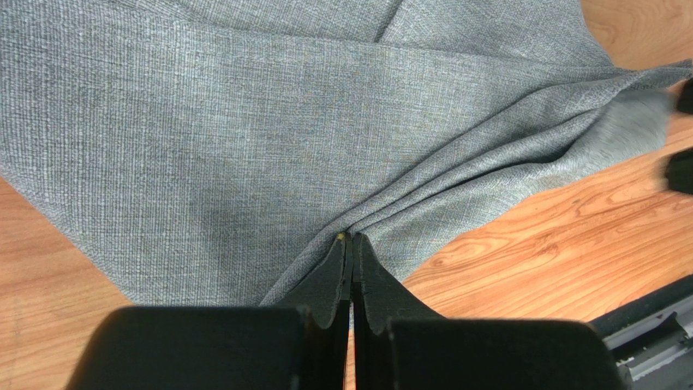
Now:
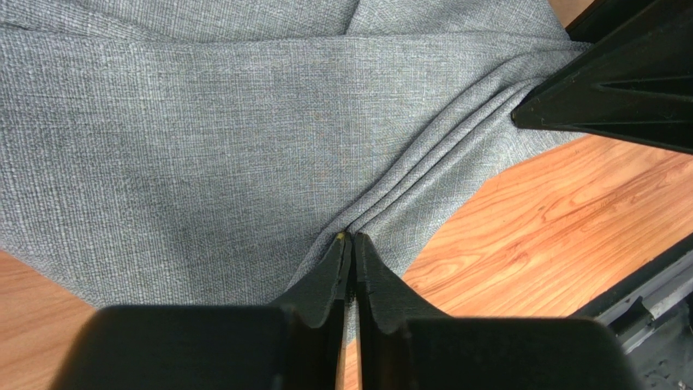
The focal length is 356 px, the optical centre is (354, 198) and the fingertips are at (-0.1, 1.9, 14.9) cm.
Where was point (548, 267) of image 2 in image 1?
[577, 264]
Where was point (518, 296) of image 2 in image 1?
[544, 289]
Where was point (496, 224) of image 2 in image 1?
[528, 211]
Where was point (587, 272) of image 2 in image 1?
[619, 275]
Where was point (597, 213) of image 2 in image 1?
[635, 215]
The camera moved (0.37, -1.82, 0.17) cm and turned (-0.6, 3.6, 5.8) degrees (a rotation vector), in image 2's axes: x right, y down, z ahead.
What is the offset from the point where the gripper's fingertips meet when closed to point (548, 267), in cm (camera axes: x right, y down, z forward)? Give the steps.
Match in image 1: (577, 264)
Lens distortion: small
With the camera's turn undone = (577, 264) rotated by (0.6, -3.6, -5.8) degrees = (552, 237)
Parallax in y = 237 − 267 = -30 px
Pixels from centre = 237 − 198 = 39 px
Depth = (focal length × move down − pixels from centre × move ahead) / parallax = (356 × (-1.82) − 39 × 0.17) / (-30) = (-647.92 − 6.63) / (-30) = -654.55 / (-30) = 21.8 cm
Right of the camera = (x − centre x) × depth / focal length = (548 − 354) × 21.8 / 356 = 11.9 cm
Down from the camera = (y − centre y) × depth / focal length = (267 − 198) × 21.8 / 356 = 4.2 cm
From the fingertips = (right, down, depth) − fingertips = (11.9, 4.2, 21.8) − (-0.1, 1.9, 14.9) = (12.0, 2.3, 6.9) cm
If I closed now, would that point be between the fingertips? no
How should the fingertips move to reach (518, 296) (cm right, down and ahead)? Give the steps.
Match in image 1: (544, 289)
Lens distortion: small
With the camera's turn undone = (544, 289) rotated by (0.6, -3.6, -5.8) degrees = (523, 264)
Parallax in y = 264 − 296 = -32 px
Pixels from centre = 264 − 198 = 66 px
Depth = (focal length × move down − pixels from centre × move ahead) / parallax = (356 × (-1.82) − 66 × 0.17) / (-32) = (-647.92 − 11.22) / (-32) = -659.14 / (-32) = 20.6 cm
Right of the camera = (x − centre x) × depth / focal length = (518 − 354) × 20.6 / 356 = 9.5 cm
Down from the camera = (y − centre y) × depth / focal length = (296 − 198) × 20.6 / 356 = 5.7 cm
From the fingertips = (right, down, depth) − fingertips = (9.5, 5.7, 20.6) − (-0.1, 1.9, 14.9) = (9.6, 3.8, 5.7) cm
If I closed now, would that point be between the fingertips? no
